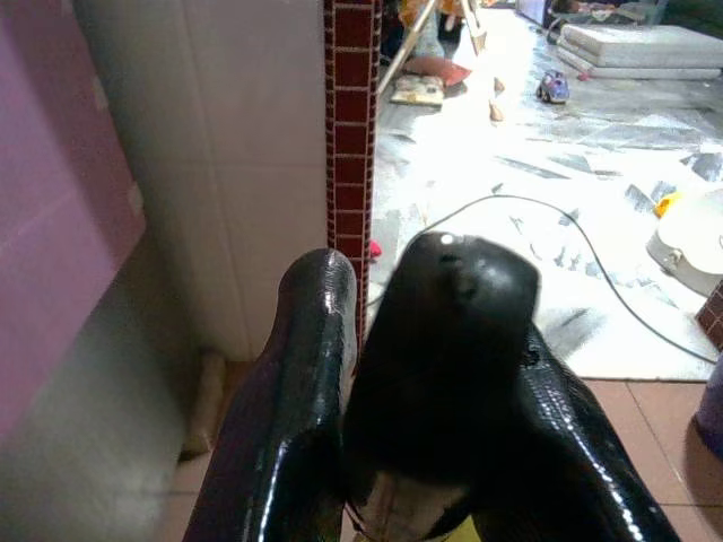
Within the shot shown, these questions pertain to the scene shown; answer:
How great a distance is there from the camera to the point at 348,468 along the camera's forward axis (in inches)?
2.50

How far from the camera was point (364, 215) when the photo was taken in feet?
2.485

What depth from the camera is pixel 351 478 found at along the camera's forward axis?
6.4 centimetres

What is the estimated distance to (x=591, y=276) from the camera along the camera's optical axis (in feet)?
4.256

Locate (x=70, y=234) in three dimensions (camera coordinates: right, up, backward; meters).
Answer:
(-0.313, 0.037, -0.483)

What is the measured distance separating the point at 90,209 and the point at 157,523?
529mm

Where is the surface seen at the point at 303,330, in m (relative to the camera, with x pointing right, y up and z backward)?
(-0.010, -0.009, -0.070)

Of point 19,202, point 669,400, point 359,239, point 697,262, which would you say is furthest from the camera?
point 697,262

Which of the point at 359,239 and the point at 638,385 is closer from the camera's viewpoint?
the point at 359,239

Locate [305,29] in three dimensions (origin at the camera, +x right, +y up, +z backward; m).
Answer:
(-0.076, 0.304, -0.578)

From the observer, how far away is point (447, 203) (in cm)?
157.8

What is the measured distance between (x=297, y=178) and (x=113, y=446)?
0.452 m

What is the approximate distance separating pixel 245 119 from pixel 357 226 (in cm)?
24.3

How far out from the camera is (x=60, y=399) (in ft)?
1.576

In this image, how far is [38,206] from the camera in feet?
1.430

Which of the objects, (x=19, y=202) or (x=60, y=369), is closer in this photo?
(x=19, y=202)

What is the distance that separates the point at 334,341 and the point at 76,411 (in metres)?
0.560

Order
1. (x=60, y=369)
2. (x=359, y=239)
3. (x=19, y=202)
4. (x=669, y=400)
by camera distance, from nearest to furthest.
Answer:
(x=19, y=202), (x=60, y=369), (x=359, y=239), (x=669, y=400)

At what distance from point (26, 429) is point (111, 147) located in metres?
0.332

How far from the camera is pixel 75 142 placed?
1.618ft

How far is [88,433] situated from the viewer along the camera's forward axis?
53.4cm

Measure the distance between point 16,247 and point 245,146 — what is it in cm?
35.1

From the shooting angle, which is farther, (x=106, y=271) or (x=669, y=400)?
(x=669, y=400)
